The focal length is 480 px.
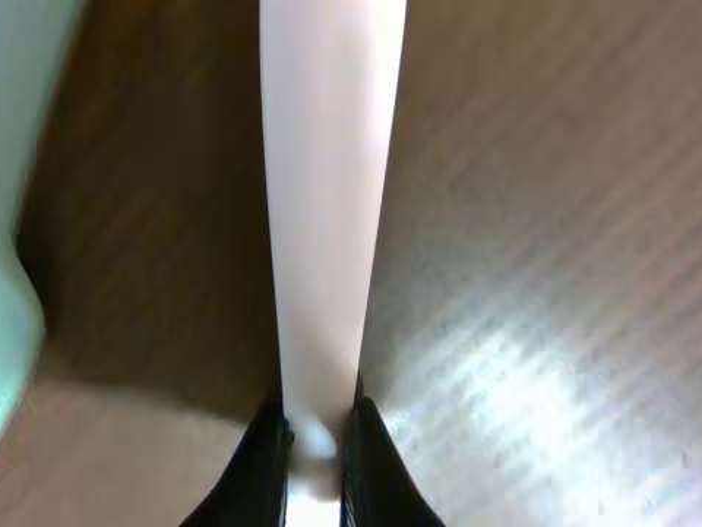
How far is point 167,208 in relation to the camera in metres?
0.082

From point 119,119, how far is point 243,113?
21 millimetres

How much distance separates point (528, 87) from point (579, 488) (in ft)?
0.278

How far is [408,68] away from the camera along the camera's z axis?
77 mm

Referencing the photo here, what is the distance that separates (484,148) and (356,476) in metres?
0.056

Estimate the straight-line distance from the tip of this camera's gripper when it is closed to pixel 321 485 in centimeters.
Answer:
1.3

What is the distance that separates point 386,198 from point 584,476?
75 mm

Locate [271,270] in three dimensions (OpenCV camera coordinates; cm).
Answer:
(-1.5, 0.1, 8.7)

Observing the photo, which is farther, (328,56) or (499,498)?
(499,498)

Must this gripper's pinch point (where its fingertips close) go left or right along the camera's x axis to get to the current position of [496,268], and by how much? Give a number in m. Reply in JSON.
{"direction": "right", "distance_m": 0.034}

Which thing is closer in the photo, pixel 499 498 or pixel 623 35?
pixel 623 35

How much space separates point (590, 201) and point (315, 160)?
49mm

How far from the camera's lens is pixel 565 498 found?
10.7 cm

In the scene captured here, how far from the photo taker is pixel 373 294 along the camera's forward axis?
89mm

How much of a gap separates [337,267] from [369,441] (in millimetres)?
29

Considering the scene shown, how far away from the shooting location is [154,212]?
82 millimetres

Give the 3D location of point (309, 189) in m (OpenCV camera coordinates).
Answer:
(-0.007, -0.012, 0.079)

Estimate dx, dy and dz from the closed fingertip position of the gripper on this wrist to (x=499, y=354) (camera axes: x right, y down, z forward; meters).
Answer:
(0.037, -0.017, 0.000)

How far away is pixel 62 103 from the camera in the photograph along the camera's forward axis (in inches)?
2.95

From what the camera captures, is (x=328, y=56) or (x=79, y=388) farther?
(x=79, y=388)

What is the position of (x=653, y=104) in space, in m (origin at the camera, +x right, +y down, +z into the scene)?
(0.049, -0.026, 0.081)

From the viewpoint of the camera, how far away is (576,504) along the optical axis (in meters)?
0.108

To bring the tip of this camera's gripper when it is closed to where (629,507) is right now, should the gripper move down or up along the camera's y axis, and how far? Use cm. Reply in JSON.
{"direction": "down", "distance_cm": 1.9}

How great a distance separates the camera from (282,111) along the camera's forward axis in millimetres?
75

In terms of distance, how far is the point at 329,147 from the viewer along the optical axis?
0.251 ft
